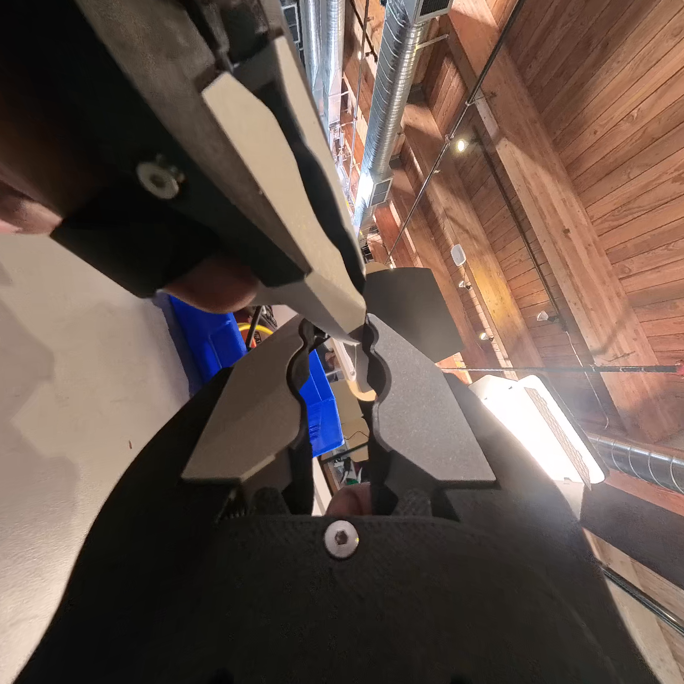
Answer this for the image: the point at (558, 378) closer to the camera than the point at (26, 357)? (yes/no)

no

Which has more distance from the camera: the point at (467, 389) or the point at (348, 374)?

point at (348, 374)

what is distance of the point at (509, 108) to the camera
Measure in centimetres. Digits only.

245.4

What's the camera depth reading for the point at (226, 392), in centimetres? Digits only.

8.4

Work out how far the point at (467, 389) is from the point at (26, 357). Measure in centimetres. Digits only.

17.5

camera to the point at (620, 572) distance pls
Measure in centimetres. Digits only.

330.4

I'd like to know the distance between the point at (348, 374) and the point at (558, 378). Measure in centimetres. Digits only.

367.3

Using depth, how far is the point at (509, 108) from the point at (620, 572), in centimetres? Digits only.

504.4

